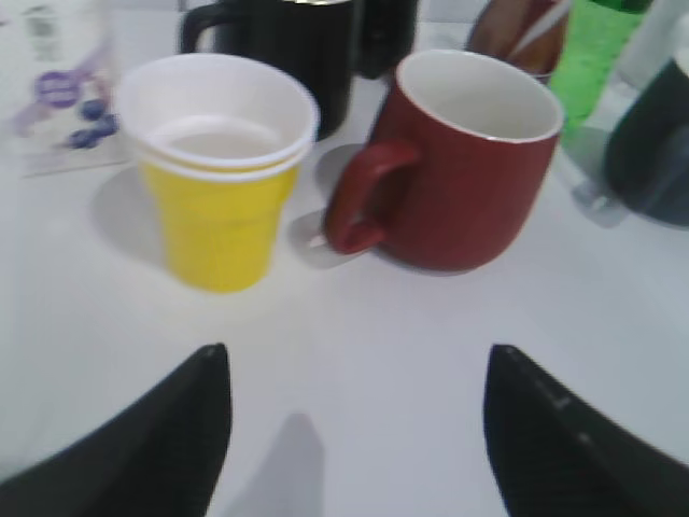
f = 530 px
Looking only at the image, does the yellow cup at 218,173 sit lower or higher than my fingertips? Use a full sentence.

In the image, the yellow cup at 218,173 appears higher than the fingertips.

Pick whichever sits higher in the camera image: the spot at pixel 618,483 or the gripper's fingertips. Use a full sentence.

The gripper's fingertips are higher in the camera image.

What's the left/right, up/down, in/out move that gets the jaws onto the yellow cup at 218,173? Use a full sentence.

To land the fingertips on the yellow cup at 218,173, translate the gripper 1.8 inches to the left, 1.3 inches up and 3.0 inches forward.

